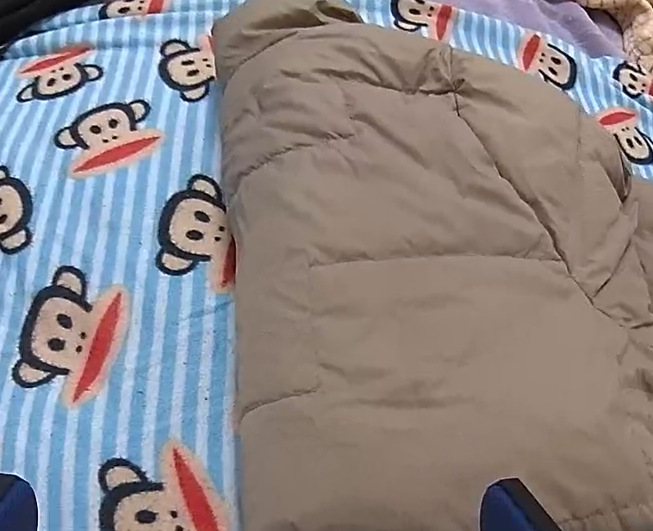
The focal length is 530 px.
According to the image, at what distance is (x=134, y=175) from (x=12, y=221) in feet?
0.305

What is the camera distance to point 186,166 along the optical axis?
0.372 meters

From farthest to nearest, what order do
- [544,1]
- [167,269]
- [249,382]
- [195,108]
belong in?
[544,1], [195,108], [167,269], [249,382]

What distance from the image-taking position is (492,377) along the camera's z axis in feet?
0.690

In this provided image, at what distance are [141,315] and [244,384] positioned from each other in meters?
0.109

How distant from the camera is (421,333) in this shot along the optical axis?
0.221 meters

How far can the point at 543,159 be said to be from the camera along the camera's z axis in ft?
0.900

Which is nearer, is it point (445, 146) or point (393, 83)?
point (445, 146)

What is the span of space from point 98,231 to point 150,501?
17.9cm

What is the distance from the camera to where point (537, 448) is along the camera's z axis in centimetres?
19.4

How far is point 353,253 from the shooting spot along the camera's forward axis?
24.1 cm

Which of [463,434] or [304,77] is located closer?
[463,434]

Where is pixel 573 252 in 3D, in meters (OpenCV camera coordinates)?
(0.129, -0.010, 0.257)

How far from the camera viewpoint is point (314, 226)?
9.79 inches

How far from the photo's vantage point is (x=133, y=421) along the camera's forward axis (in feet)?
0.897

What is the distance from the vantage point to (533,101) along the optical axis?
0.293 m

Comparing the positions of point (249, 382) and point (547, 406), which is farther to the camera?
point (249, 382)

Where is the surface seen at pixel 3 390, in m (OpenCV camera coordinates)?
(-0.191, 0.071, 0.266)

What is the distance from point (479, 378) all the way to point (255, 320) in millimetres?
104

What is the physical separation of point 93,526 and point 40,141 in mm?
285

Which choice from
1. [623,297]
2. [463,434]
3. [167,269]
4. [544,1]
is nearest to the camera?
[463,434]

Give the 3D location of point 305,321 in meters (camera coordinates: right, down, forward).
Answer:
(-0.009, 0.024, 0.230)

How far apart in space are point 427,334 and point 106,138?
28.3 cm
